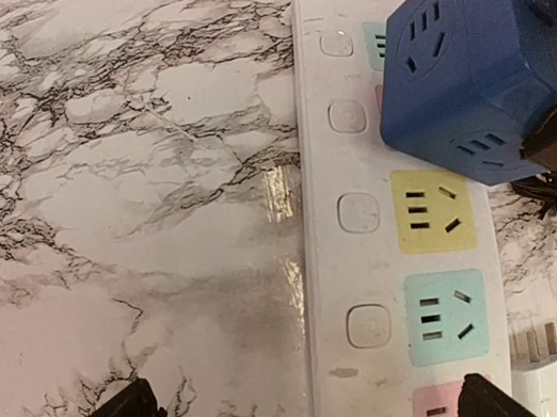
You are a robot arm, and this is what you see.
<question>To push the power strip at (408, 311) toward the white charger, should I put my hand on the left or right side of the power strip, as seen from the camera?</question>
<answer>left</answer>
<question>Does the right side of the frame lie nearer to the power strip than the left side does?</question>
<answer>yes</answer>
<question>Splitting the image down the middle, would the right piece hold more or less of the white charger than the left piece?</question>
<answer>more</answer>
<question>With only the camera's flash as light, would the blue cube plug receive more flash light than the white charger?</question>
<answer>yes</answer>
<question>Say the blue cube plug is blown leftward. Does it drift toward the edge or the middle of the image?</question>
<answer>the middle</answer>
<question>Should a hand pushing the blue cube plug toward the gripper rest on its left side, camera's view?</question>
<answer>no</answer>
